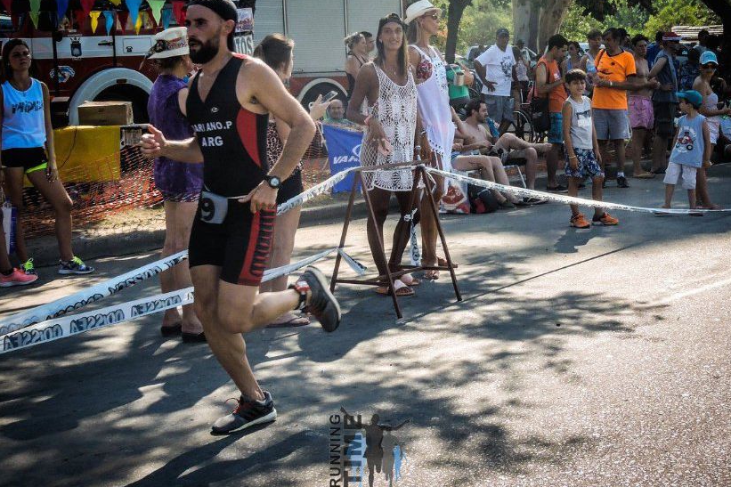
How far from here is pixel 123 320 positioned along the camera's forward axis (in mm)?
5535

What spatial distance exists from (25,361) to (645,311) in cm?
412

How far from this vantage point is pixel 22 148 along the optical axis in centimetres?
875

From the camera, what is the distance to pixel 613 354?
583 cm

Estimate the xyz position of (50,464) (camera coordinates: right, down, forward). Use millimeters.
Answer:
(-1415, 991, 4477)

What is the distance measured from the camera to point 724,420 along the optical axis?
4.66 meters

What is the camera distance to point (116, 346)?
659 centimetres

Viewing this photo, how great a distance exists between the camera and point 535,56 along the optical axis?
104ft

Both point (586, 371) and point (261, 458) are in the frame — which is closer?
point (261, 458)

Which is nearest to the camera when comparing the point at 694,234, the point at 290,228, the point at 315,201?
the point at 290,228

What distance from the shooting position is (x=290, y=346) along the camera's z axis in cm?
636

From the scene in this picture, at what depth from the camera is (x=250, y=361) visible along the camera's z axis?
6059mm

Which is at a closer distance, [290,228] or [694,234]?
[290,228]

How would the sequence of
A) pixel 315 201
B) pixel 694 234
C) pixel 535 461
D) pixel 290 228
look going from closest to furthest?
pixel 535 461 → pixel 290 228 → pixel 694 234 → pixel 315 201

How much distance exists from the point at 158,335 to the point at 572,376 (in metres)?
2.90

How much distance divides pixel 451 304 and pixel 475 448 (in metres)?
2.95

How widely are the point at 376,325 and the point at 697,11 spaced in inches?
2855

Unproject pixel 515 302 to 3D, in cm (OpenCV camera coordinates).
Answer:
(110, 43, 731)

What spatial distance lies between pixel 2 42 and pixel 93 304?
20.8 ft

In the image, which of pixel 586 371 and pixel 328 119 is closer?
pixel 586 371

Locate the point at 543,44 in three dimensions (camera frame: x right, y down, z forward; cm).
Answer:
(800, -892, 4470)

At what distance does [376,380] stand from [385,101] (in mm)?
2784

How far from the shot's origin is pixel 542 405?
16.3ft
